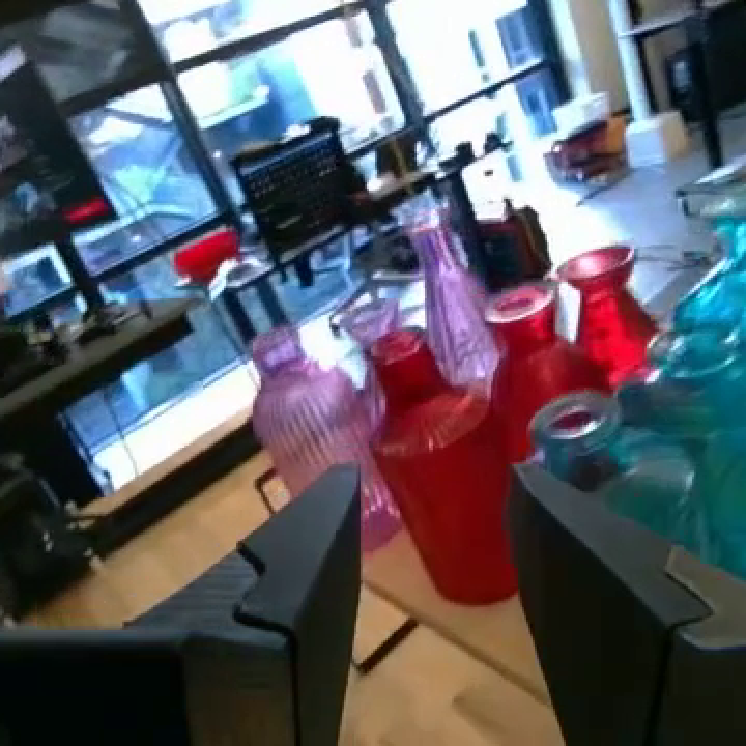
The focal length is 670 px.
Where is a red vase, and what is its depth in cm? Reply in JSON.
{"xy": [440, 436], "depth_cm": 28.3}
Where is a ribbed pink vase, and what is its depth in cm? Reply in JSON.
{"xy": [458, 334], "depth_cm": 42.7}
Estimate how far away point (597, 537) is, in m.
0.078
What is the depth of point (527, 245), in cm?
337.7
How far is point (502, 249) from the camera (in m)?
3.461
